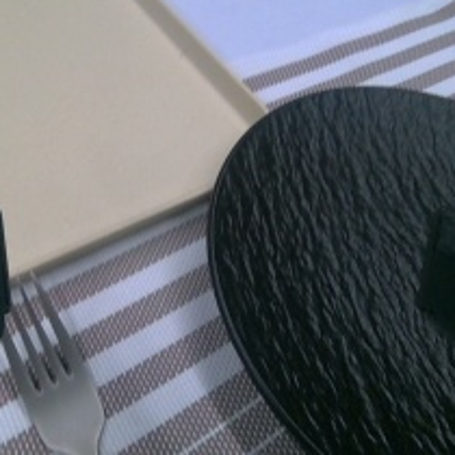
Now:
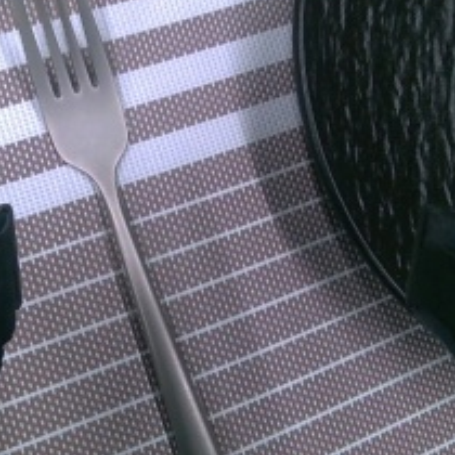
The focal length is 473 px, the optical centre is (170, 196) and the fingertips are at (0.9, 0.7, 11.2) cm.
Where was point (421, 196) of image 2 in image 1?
[364, 402]
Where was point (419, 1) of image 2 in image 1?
[304, 248]
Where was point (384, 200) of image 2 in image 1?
[333, 414]
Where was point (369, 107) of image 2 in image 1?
[294, 337]
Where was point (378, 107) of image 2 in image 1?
[301, 335]
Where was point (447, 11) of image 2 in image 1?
[328, 250]
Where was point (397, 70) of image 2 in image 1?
[307, 302]
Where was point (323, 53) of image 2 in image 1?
[244, 306]
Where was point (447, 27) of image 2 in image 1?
[333, 261]
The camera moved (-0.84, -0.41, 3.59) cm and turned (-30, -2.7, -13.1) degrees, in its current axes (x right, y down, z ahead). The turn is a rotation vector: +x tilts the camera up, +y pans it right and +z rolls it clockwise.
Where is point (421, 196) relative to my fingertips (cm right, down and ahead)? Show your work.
Same point in image 1: (364, 402)
Lens distortion: small
Corrected for the turn = (364, 402) rotated by (30, 2.7, 13.1) degrees = (349, 183)
Parallax in x = 349 - 421 = -72 px
Pixels from centre = 349 - 170 = 179 px
Depth = (focal length * move right - pixels from centre * move ahead) / parallax = (473 * (-0.84) - 179 * 3.59) / (-72) = (-397.32 - 642.61) / (-72) = -1039.93 / (-72) = 14.4 cm
Right of the camera = (x - centre x) * depth / focal length = (421 - 170) * 14.4 / 473 = 7.6 cm
Down from the camera = (y - centre y) * depth / focal length = (196 - 196) * 14.4 / 473 = 0.0 cm
Offset = (right, down, depth) - fingertips = (7.6, 0.0, 14.4) - (0.9, 0.7, 11.2) = (6.7, -0.7, 3.2) cm
Between the fingers? no
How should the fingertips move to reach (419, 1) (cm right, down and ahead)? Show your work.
Same point in image 1: (304, 248)
Lens distortion: small
Corrected for the turn = (304, 248) rotated by (30, 2.7, 13.1) degrees = (352, 26)
Parallax in x = 352 - 419 = -67 px
Pixels from centre = 352 - 170 = 182 px
Depth = (focal length * move right - pixels from centre * move ahead) / parallax = (473 * (-0.84) - 182 * 3.59) / (-67) = (-397.32 - 653.38) / (-67) = -1050.7 / (-67) = 15.7 cm
Right of the camera ≈ 8.4 cm
Down from the camera ≈ -6.6 cm
Offset = (right, down, depth) - fingertips = (8.4, -6.6, 15.7) - (0.9, 0.7, 11.2) = (7.5, -7.3, 4.5) cm
Between the fingers? no
